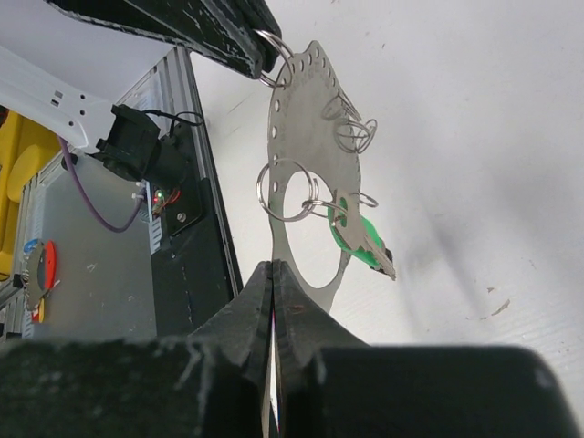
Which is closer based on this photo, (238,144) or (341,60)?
(341,60)

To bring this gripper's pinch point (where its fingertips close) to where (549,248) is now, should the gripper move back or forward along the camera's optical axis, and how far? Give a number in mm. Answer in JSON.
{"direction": "forward", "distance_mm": 162}

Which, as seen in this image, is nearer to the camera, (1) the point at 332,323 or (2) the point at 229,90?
(1) the point at 332,323

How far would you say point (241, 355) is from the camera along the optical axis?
2.53 inches

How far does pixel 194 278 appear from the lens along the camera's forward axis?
0.513m

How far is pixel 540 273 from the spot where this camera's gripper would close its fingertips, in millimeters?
256

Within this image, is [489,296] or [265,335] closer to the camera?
[265,335]

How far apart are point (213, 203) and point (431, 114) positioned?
300 millimetres

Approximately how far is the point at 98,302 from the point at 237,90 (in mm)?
403

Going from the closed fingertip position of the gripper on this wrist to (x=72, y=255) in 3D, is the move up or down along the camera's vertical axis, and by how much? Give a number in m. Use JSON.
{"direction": "down", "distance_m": 0.048}

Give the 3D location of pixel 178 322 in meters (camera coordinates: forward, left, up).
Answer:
(0.503, 0.148, -0.134)

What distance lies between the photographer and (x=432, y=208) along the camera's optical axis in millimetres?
373

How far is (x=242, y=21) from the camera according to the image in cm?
11.9

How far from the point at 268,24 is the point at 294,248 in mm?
335

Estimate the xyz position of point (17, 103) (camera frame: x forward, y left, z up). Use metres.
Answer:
(0.426, 0.307, 0.129)

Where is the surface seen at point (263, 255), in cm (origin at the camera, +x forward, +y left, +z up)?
(46.7, 3.5, -4.3)

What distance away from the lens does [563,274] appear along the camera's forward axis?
30.1 centimetres

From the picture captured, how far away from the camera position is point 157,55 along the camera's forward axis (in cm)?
77.1

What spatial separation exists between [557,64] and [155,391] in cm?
43.4

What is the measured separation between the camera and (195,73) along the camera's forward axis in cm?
68.5

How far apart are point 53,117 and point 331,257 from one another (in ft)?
1.198

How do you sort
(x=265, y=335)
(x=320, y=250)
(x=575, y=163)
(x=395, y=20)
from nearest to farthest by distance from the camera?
(x=265, y=335), (x=575, y=163), (x=320, y=250), (x=395, y=20)

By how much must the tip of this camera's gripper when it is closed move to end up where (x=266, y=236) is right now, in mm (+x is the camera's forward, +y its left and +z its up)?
(325, 24, -2)

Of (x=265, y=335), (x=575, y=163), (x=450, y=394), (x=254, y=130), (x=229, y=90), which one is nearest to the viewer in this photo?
(x=450, y=394)

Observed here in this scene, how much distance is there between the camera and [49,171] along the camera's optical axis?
90.9cm

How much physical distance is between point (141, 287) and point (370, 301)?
354mm

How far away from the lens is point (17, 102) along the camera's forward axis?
0.426m
